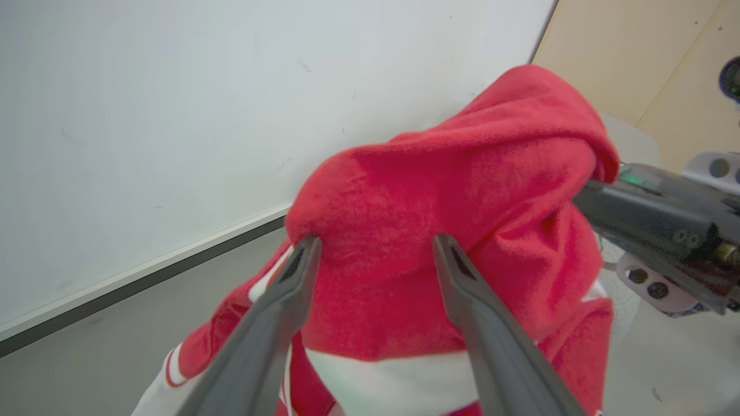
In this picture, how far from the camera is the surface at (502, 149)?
100 mm
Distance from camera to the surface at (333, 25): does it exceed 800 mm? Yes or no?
No
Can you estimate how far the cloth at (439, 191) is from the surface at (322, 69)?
676 mm
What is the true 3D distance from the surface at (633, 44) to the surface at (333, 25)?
1430 mm
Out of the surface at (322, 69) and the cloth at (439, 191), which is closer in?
The cloth at (439, 191)
